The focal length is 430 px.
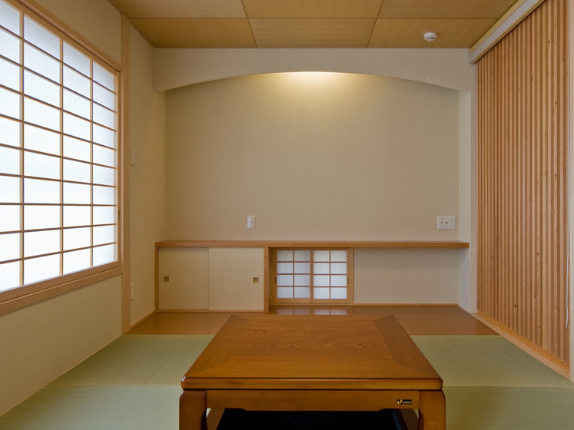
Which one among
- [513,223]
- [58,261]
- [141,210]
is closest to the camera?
[58,261]

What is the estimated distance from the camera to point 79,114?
296 cm

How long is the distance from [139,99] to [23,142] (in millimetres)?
1601

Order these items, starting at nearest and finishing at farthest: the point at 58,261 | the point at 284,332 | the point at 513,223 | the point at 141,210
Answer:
1. the point at 284,332
2. the point at 58,261
3. the point at 513,223
4. the point at 141,210

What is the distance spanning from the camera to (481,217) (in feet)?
12.8

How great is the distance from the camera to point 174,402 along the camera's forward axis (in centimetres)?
227

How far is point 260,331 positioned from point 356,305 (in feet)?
8.13

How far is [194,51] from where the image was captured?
13.7 ft

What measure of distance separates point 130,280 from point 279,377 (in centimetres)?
247

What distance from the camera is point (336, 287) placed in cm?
446

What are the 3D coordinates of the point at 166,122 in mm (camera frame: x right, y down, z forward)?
(-1227, -948, 4466)

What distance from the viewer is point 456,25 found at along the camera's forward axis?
3.53 metres

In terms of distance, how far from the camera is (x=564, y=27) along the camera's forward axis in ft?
8.44

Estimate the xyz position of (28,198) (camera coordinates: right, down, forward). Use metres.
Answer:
(-1.41, -0.09, 2.44)

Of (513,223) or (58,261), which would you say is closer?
(58,261)

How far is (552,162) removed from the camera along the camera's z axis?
8.93 feet

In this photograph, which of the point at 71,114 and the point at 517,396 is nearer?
the point at 517,396

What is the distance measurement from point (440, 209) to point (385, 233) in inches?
24.3

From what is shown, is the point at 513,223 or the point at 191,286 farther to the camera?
the point at 191,286

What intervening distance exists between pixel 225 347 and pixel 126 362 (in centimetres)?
133

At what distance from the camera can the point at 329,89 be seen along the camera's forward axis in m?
4.37

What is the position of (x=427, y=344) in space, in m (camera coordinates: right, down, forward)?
(1.03, 0.95, 3.13)

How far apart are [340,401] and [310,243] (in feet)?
9.03
